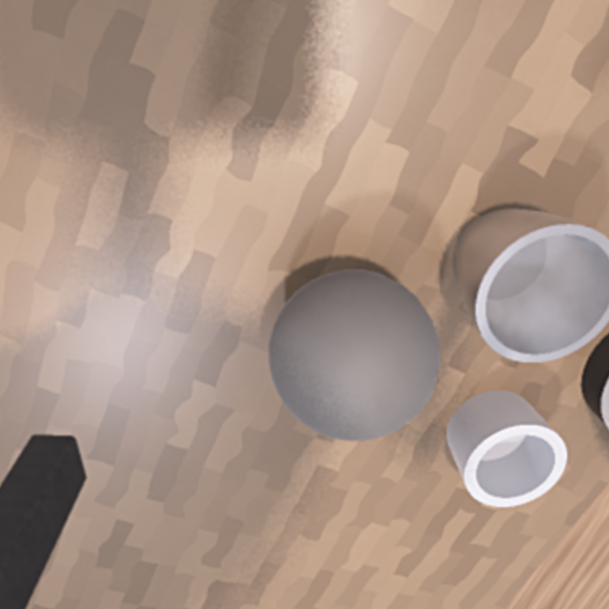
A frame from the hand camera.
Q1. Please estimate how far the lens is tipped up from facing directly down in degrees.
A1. 26 degrees

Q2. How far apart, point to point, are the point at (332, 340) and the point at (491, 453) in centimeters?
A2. 13 cm

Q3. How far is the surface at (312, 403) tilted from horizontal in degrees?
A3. 37 degrees

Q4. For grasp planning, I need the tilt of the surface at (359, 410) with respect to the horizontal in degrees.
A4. 8 degrees

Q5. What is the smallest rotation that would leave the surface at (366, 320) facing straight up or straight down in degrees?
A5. 50 degrees

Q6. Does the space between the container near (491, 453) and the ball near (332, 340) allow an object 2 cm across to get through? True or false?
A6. true

